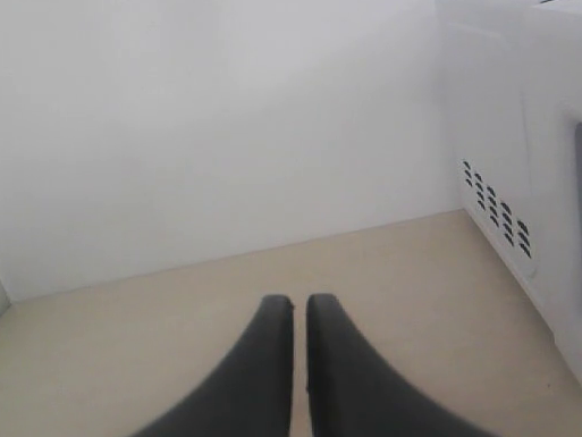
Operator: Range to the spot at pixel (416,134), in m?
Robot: 0.620 m
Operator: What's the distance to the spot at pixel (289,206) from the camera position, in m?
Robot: 0.655 m
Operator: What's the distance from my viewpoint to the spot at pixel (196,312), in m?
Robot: 0.584 m
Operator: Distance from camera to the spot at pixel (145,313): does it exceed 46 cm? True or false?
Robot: true
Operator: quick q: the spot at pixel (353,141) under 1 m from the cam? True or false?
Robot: true
